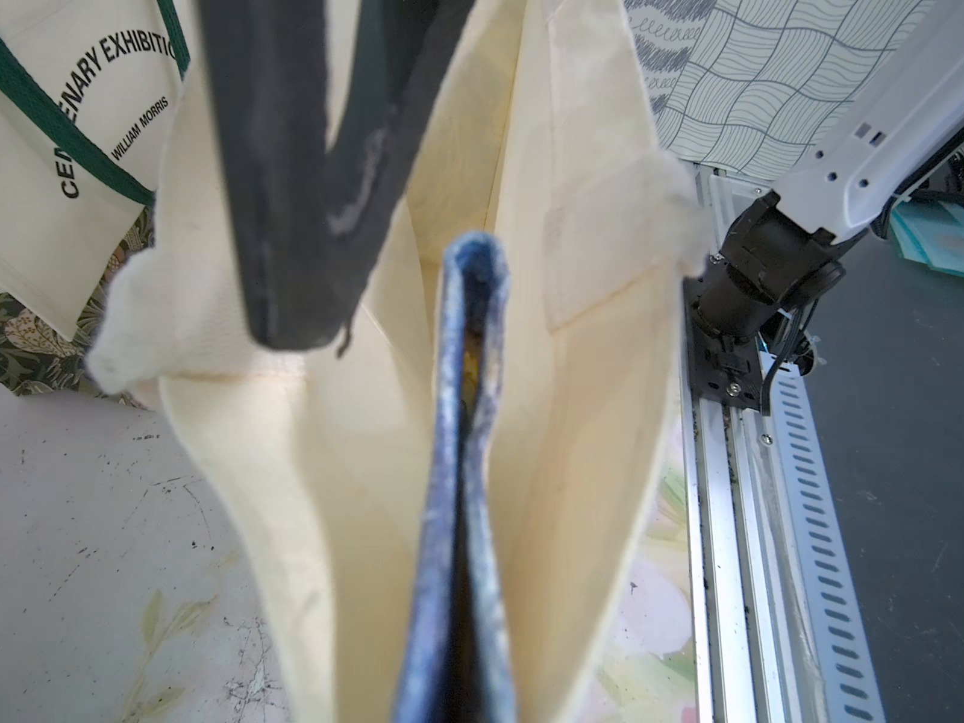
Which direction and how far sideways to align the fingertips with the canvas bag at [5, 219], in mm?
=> Left: 249 mm
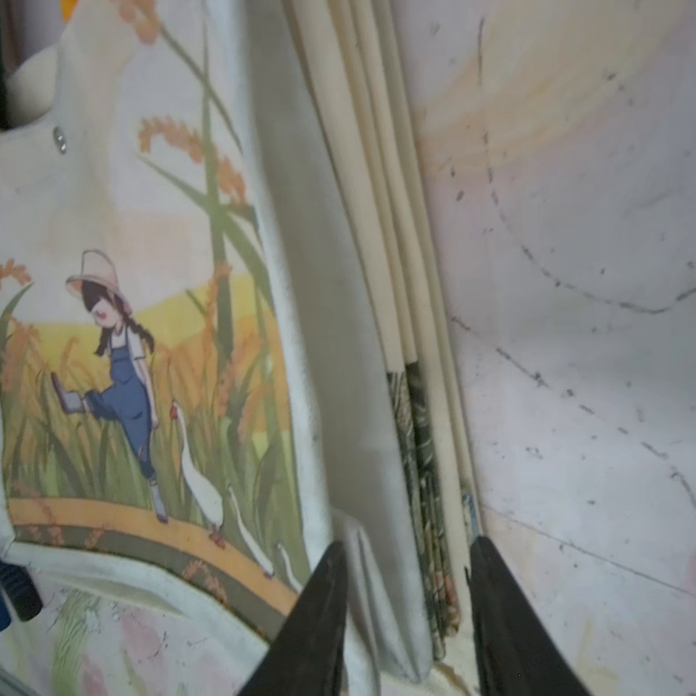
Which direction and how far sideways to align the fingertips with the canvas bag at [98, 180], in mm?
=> Left: 135 mm
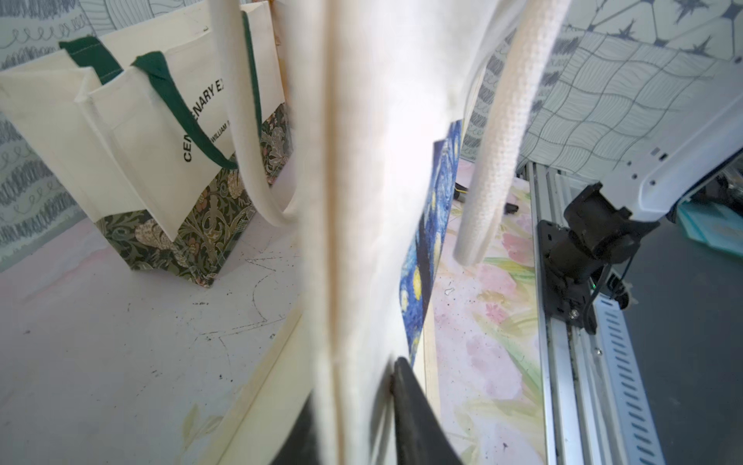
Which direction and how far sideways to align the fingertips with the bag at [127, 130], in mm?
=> Left: 206 mm
